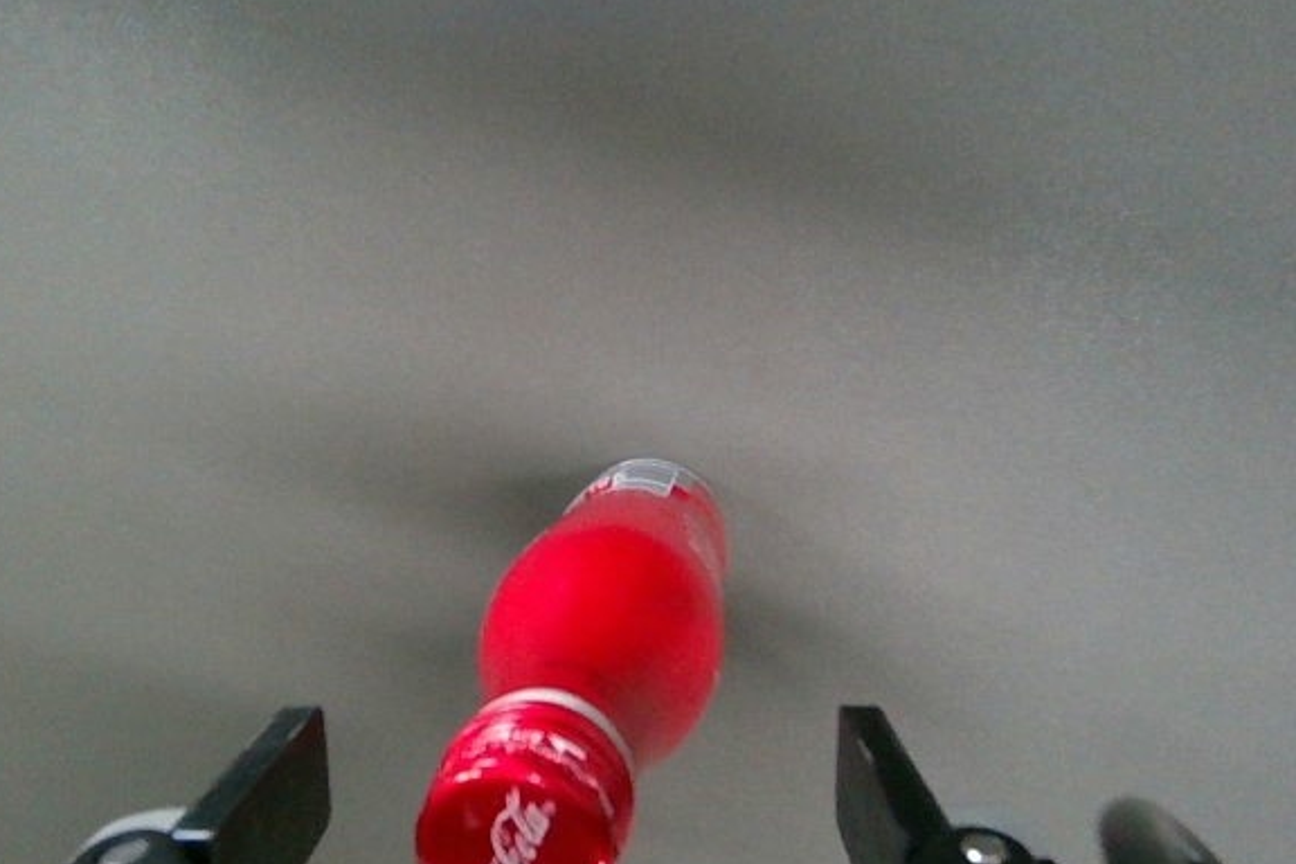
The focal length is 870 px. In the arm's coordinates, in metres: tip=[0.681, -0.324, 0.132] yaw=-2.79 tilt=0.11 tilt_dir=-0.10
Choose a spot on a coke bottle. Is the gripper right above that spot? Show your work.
Coke bottle: pixel (597, 694)
Going straight down, the gripper lands at: (572, 722)
Error right in the image ≈ 0.007 m
Error up in the image ≈ 0.012 m
Image right, in the arm's axes = (cos(yaw), sin(yaw)) = (cos(-2.79), sin(-2.79)) = (-0.939, -0.344)
Image up, in the arm's axes = (-sin(yaw), cos(yaw)) = (0.344, -0.939)
Move = error right × image right + error up × image up = 0.007 × (-0.939, -0.344) + 0.012 × (0.344, -0.939) = (-0.002, -0.014) m
Target = tip + move = (0.681, -0.324) + (-0.002, -0.014) = (0.679, -0.338) m
Length of the move = √((-0.002)² + (-0.014)²) = 0.014 m
Lined up (within 0.02 m)? 0.014 < 0.02, so yes
